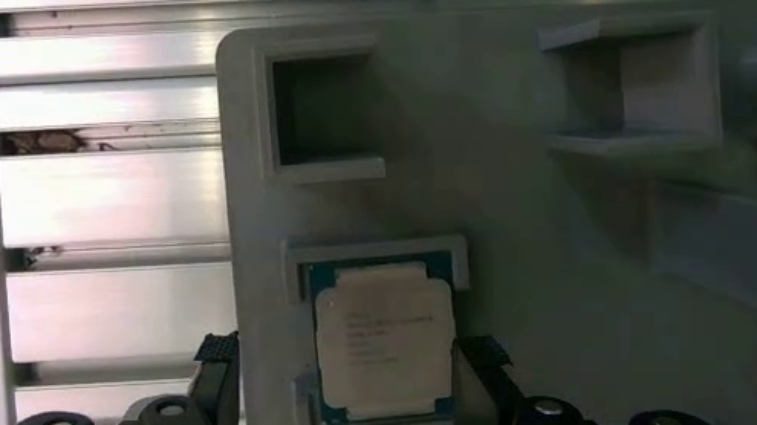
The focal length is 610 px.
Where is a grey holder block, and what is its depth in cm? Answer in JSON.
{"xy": [643, 74], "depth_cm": 18.9}
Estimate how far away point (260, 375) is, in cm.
20.1
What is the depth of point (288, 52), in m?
0.162
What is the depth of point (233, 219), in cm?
20.0
